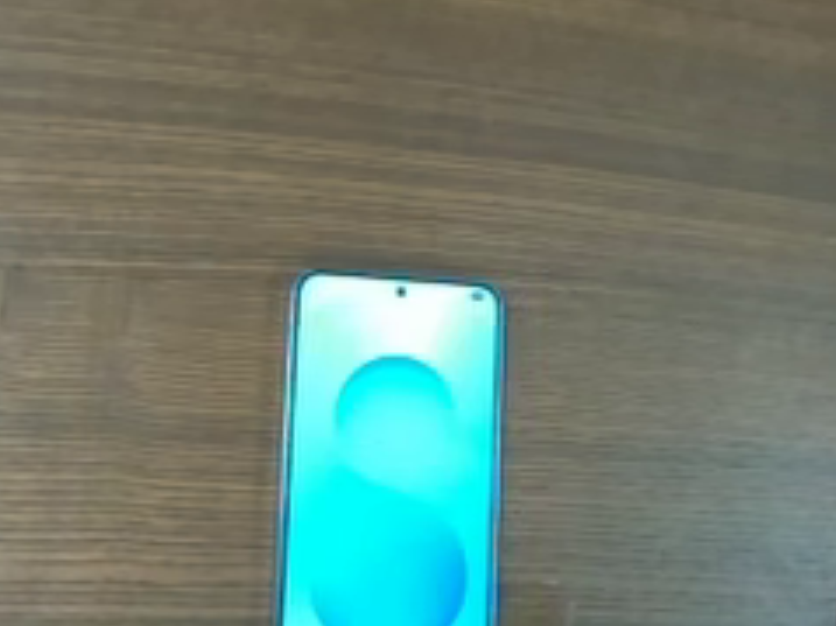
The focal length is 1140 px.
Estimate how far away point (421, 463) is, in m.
0.365
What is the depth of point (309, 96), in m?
0.378
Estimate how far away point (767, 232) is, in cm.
42.1
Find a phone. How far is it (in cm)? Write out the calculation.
Position in the image: (393, 473)
Edges: (280, 507), (497, 516)
Size in pixels = sqrt((497 - 280)**2 + (516 - 507)**2) = 217 px
Actual size ~ 7.0 cm
Depth = focal length * actual size / size in pixels = 1140 * 7.0 / 217 = 36.8 cm
